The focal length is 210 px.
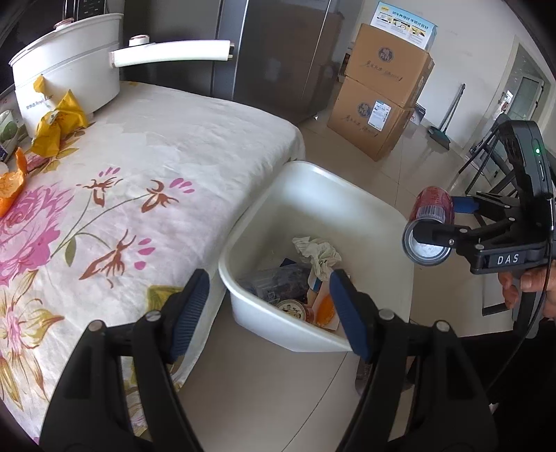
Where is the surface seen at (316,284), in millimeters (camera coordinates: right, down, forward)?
(84, 115, 357)

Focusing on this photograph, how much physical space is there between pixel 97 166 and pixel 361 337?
266 mm

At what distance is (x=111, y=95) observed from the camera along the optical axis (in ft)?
0.816

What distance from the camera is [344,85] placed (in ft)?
2.655

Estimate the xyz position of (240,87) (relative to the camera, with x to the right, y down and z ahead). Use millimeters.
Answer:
(-64, -293, 409)

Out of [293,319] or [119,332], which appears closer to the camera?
[119,332]

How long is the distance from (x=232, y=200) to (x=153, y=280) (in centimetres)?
8.9

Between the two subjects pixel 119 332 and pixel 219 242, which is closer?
pixel 119 332

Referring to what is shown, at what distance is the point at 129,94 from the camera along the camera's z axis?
0.293 m

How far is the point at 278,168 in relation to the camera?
0.248 metres

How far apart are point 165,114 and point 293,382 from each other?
51.8 cm

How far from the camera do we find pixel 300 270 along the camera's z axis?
37.0cm

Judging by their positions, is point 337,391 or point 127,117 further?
point 337,391

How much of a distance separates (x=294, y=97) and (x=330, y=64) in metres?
0.331

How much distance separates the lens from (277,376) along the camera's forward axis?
0.335m

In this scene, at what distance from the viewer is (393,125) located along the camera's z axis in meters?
0.747

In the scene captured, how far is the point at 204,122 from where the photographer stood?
0.248 m

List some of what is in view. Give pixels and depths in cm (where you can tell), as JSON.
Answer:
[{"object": "white pot", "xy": [70, 59]}, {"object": "orange wrapper", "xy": [10, 184]}, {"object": "floral cloth", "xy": [156, 167], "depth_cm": 18.3}, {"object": "can", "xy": [433, 209], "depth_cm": 14.6}]
